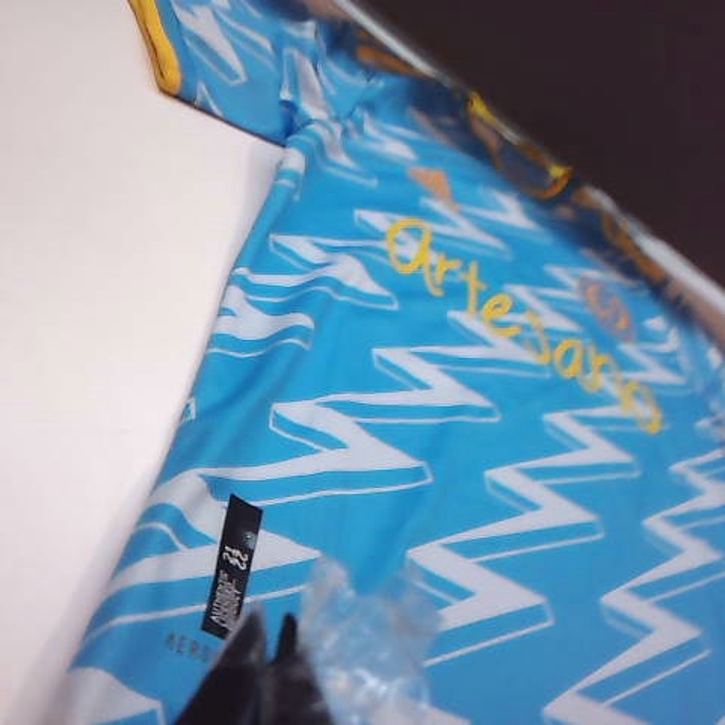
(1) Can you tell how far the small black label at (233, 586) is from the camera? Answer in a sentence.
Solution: It's about 0.248 m away.
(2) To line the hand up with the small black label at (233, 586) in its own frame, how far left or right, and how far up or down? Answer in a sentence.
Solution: The sideways and vertical offset from the gripper's axis to the small black label at (233, 586) is 0.030 m left and 0.111 m down.
